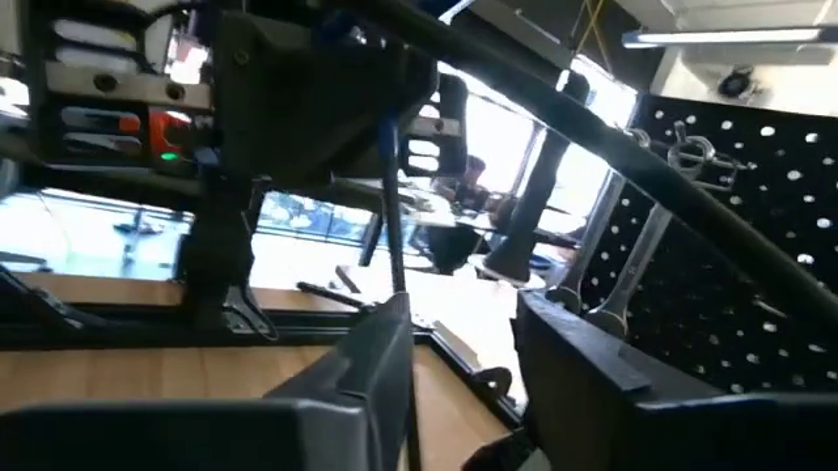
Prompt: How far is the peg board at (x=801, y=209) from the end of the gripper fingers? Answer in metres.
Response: It measures 0.297m.

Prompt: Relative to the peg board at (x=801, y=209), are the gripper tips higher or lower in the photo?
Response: The gripper tips are lower in the photo.

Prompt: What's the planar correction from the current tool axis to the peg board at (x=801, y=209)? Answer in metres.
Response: To line the gripper up with the peg board at (x=801, y=209) in its own frame, it should move 0.239m right and 0.026m down.

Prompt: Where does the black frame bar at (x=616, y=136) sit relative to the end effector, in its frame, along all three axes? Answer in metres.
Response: 0.025m right, 0.045m up and 0.014m back from the fingertips.

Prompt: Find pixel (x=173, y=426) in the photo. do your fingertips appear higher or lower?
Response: In the photo, the fingertips appear higher than pixel (x=173, y=426).

